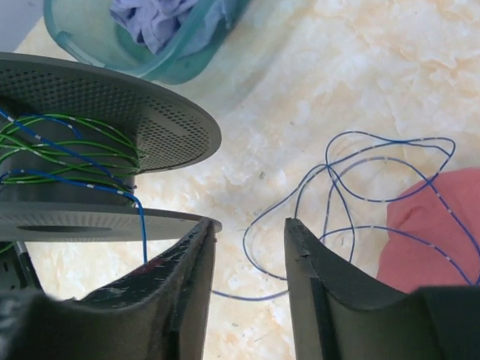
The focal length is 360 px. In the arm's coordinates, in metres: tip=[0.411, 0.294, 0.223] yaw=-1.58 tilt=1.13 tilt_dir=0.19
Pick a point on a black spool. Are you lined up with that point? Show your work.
Black spool: at (62, 193)
Spot straight below the gripper: (337, 242)
Offset right in the image ~ -0.113 m
Offset up in the image ~ 0.020 m
Image right, in the arm's axes = (cos(yaw), sin(yaw)) = (cos(-1.58), sin(-1.58)) = (-0.009, -1.000)
Image up, in the arm's axes = (-sin(yaw), cos(yaw)) = (1.000, -0.009)
Move = offset right * image right + offset up * image up = -0.113 * (-0.009, -1.000) + 0.020 * (1.000, -0.009) = (0.021, 0.113) m
Target = tip + move = (0.411, 0.294) + (0.021, 0.113) = (0.432, 0.407) m
Distance to move = sqrt(0.021**2 + 0.113**2) = 0.115 m
Lined up (within 0.02 m)? 0.115 >= 0.02, so no
